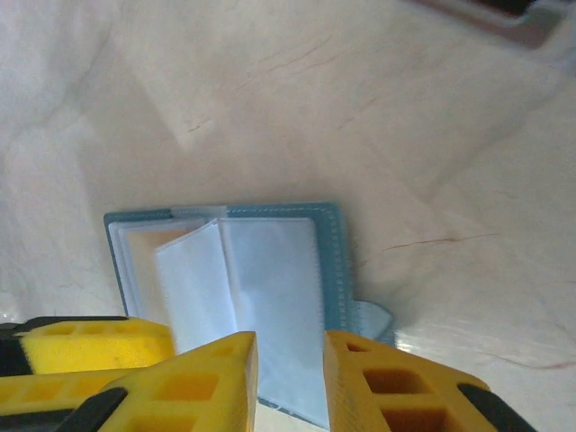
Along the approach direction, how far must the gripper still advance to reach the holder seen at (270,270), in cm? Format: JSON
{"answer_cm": 6.9}
